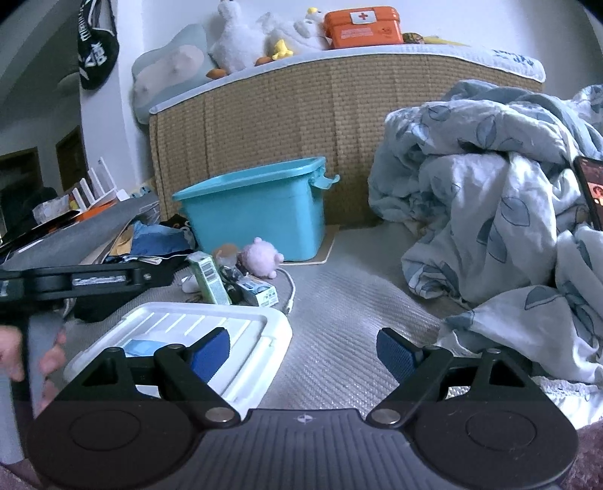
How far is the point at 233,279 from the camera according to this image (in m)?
0.370

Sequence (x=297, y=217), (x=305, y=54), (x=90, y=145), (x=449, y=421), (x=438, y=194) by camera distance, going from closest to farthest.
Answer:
(x=449, y=421) < (x=438, y=194) < (x=297, y=217) < (x=305, y=54) < (x=90, y=145)

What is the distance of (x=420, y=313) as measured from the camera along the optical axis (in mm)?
264

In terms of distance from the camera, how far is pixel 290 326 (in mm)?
305

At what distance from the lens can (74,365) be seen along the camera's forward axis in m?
0.239

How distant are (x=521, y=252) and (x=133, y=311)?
0.467 metres

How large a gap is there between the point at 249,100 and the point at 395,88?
353mm

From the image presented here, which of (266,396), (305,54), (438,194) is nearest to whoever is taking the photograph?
(266,396)

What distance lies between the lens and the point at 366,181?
1.968ft

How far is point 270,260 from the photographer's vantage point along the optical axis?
15.89 inches

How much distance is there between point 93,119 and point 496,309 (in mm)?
1183

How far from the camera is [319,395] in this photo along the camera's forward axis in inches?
8.06

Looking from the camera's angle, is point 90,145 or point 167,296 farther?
point 90,145

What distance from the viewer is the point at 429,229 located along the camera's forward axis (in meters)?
0.406

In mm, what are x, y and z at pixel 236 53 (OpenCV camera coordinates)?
(-182, -597, 600)

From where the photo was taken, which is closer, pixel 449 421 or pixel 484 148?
pixel 449 421

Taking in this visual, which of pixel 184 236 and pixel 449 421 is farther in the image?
pixel 184 236

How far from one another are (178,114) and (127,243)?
0.392 metres

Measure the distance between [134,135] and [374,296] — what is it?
898 millimetres

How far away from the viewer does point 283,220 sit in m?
0.430

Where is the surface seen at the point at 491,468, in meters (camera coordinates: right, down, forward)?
(0.035, 0.037, 0.033)

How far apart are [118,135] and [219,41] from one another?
17.35 inches

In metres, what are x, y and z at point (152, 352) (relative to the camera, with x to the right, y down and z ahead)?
(-0.163, 0.092, 0.266)
